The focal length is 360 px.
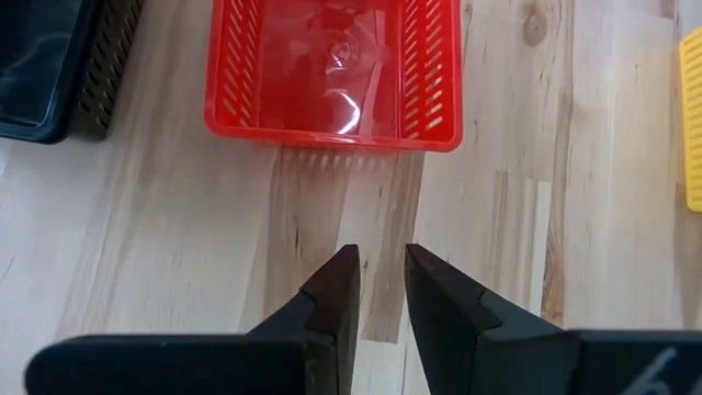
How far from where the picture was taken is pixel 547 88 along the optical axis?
0.238 m

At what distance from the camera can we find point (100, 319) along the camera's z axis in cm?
18.0

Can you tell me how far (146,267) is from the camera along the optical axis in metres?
0.187

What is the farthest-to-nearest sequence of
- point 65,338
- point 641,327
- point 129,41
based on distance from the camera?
point 641,327 → point 129,41 → point 65,338

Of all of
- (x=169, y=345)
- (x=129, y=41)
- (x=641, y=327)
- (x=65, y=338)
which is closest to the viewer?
(x=169, y=345)

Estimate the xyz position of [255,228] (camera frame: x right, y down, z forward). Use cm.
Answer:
(-5.5, 1.5, 19.8)

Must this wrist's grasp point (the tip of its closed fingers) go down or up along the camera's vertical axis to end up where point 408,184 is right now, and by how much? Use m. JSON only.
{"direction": "up", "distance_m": 0.029}

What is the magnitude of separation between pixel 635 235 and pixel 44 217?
352 mm

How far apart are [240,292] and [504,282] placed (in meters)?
0.154

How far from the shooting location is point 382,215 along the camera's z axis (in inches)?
8.25

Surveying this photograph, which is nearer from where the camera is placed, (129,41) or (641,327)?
(129,41)

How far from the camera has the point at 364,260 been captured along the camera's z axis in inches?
8.04

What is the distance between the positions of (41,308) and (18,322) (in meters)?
0.011

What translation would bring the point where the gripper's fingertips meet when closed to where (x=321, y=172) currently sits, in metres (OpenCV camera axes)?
(-0.029, -0.036, 0.098)

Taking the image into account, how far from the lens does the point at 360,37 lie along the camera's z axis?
0.731 feet

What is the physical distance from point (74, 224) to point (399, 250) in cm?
17.6

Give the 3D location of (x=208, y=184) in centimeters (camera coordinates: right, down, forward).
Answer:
(-8.1, -1.0, 19.7)

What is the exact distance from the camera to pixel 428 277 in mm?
82

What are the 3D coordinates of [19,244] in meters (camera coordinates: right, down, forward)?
(-0.171, 0.021, 0.179)

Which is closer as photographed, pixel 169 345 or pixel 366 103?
pixel 169 345

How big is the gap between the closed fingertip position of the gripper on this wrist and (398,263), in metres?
0.100

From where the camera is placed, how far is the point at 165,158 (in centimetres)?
19.6

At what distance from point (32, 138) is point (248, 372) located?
0.514 ft

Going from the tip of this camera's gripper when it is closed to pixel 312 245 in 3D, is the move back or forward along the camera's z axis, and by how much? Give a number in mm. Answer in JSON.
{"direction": "forward", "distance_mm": 91}

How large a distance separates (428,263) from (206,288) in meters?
0.143

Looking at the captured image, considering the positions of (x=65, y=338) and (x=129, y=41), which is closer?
(x=65, y=338)

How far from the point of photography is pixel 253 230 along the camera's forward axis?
0.197m
